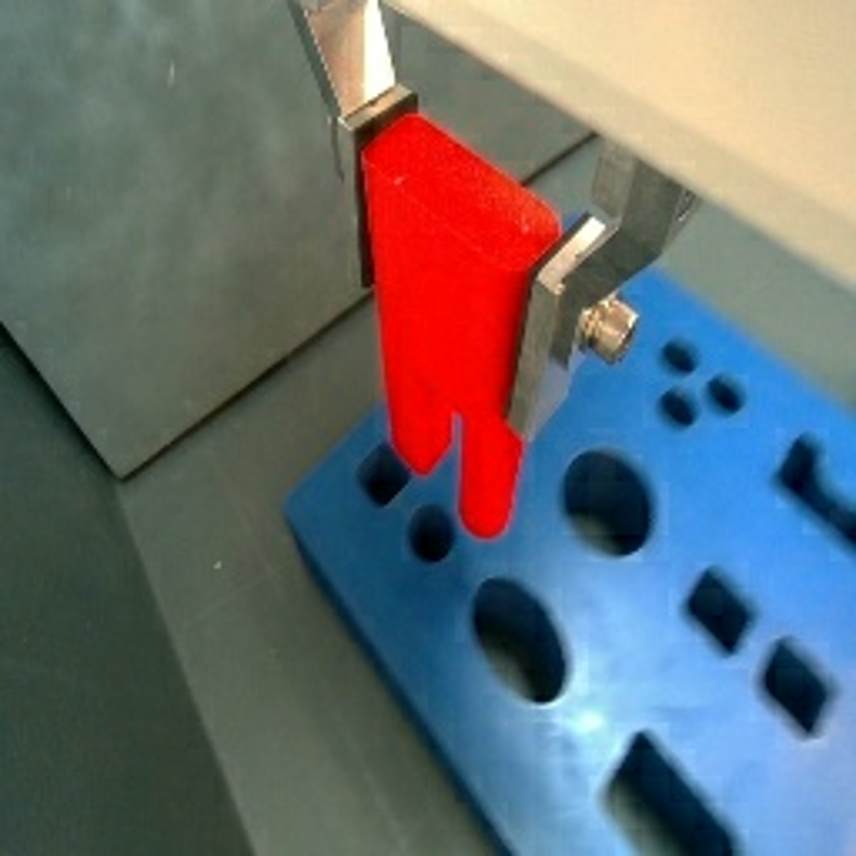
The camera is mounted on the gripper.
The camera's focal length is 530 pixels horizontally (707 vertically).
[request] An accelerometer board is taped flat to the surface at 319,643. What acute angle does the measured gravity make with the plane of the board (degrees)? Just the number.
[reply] 90
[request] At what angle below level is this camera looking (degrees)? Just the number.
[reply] 54
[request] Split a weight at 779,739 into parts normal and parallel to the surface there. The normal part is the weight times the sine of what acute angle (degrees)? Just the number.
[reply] 89
